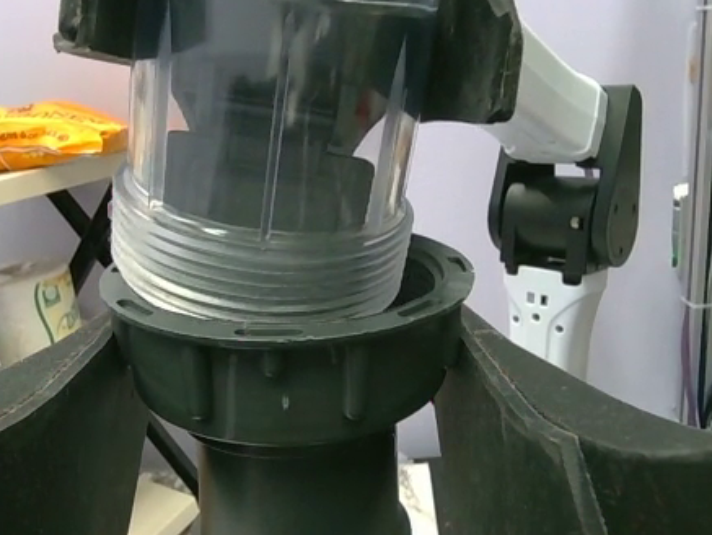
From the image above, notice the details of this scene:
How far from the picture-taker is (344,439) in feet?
0.33

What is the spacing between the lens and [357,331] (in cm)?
9.5

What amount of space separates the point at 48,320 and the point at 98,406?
58.9cm

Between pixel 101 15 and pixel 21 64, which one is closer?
pixel 101 15

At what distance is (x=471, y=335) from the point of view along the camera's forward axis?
0.384ft

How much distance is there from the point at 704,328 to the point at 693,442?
31.23 inches

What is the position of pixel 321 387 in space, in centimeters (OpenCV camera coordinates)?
(-0.5, 1.8, 9.8)

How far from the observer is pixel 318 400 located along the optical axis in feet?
0.32

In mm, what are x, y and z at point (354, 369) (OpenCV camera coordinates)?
(0, 15, 98)

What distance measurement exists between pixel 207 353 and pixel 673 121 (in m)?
0.75

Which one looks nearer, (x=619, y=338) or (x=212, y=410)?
(x=212, y=410)

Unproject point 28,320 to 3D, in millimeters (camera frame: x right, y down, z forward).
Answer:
(-325, 53, 617)

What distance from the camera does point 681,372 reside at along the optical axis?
0.80m

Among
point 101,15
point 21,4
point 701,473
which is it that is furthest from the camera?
point 21,4

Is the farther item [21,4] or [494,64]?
[21,4]

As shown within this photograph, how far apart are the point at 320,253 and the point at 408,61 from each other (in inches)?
1.33

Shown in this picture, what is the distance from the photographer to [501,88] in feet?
0.29

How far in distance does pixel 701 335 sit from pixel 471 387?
769mm

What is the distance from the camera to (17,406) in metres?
0.08

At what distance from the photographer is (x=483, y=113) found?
0.09m

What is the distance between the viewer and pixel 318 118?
96 millimetres

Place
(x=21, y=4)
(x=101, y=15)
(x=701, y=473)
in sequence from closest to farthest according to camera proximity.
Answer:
(x=701, y=473), (x=101, y=15), (x=21, y=4)

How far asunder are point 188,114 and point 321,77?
0.02 meters
